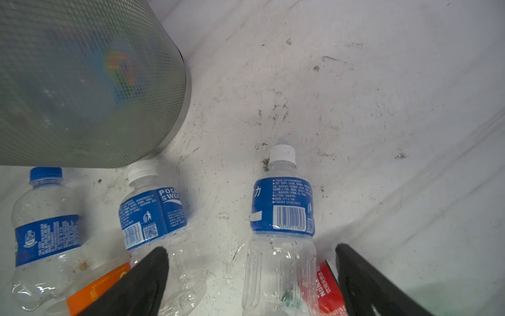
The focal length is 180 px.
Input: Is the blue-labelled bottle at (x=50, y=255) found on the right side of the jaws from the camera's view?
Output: Nope.
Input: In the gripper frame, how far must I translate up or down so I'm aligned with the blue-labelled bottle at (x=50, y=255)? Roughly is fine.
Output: Down by 11 centimetres.
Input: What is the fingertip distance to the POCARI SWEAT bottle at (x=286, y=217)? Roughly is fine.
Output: 7 centimetres.
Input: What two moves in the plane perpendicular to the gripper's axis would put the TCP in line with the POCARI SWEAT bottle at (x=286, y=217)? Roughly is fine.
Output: Right by 3 centimetres, down by 3 centimetres.
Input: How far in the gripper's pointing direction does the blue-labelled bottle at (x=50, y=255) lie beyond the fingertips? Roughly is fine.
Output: 8 centimetres.
